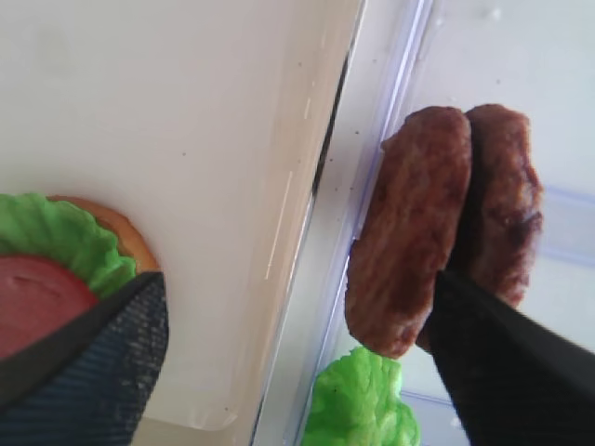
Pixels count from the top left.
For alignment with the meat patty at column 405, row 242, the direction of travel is right.
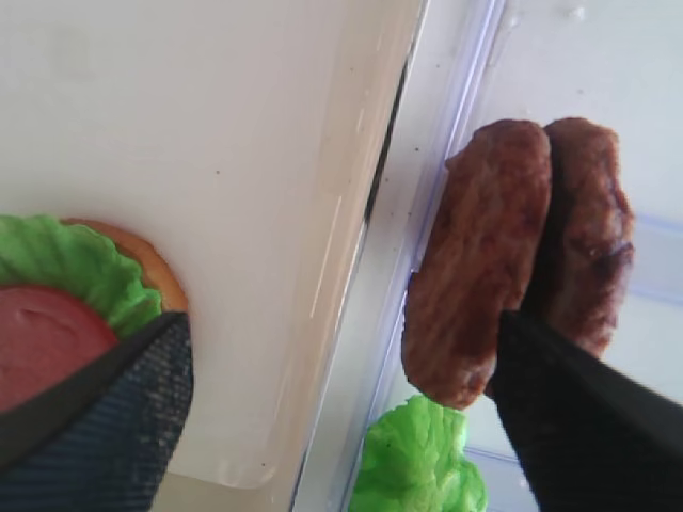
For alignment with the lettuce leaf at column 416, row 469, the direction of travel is right.
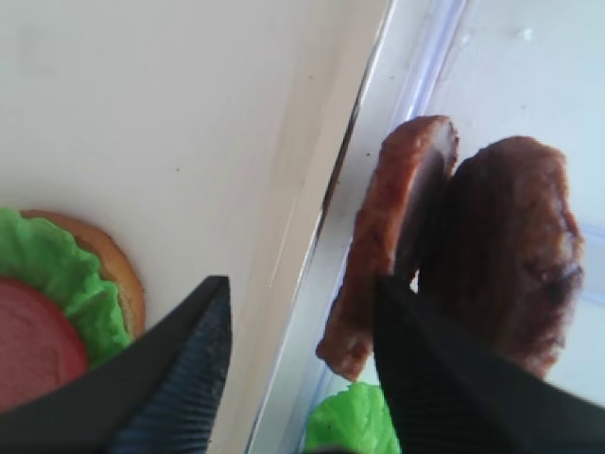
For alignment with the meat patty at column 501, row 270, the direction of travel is right.
